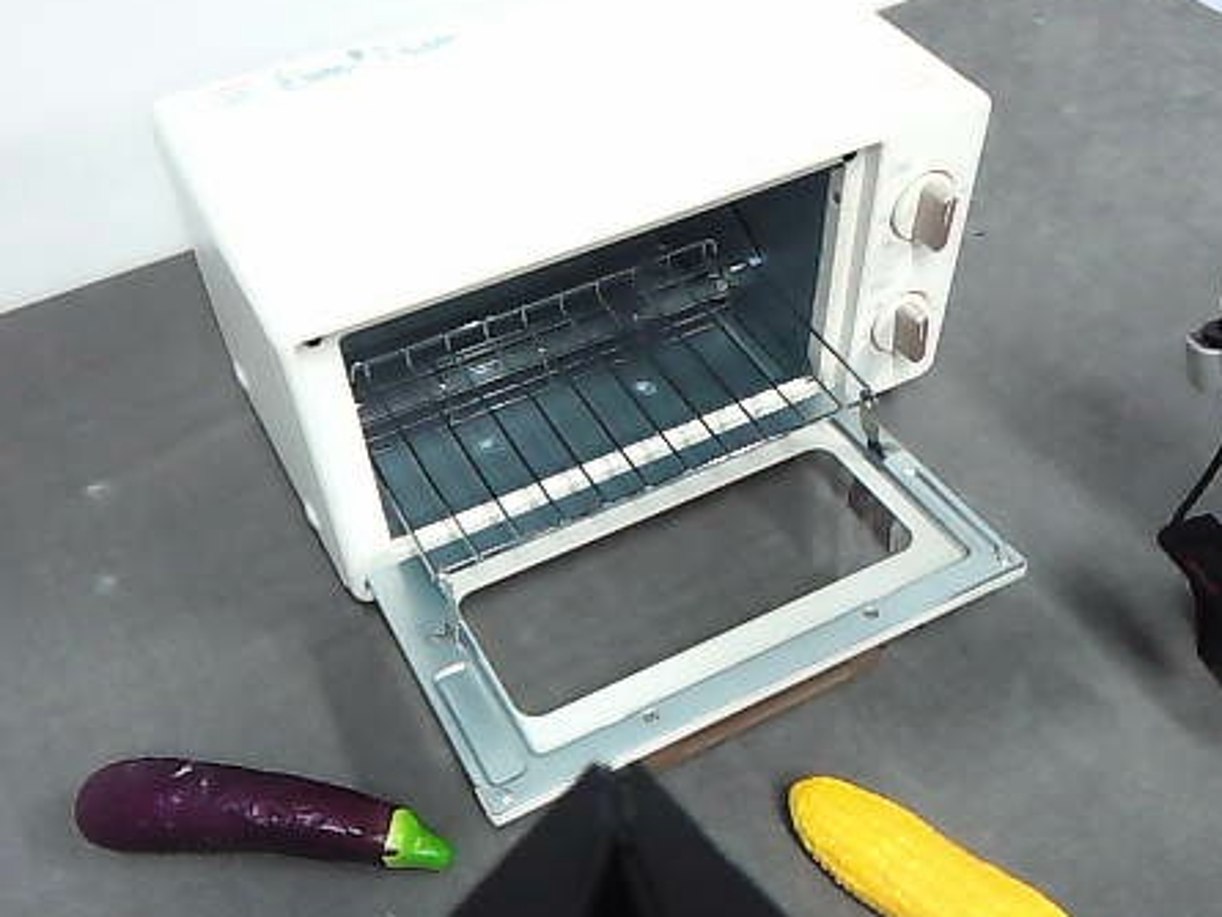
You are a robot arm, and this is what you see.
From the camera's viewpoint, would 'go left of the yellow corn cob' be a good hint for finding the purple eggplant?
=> Yes.
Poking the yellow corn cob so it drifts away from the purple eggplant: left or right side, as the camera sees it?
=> Left.
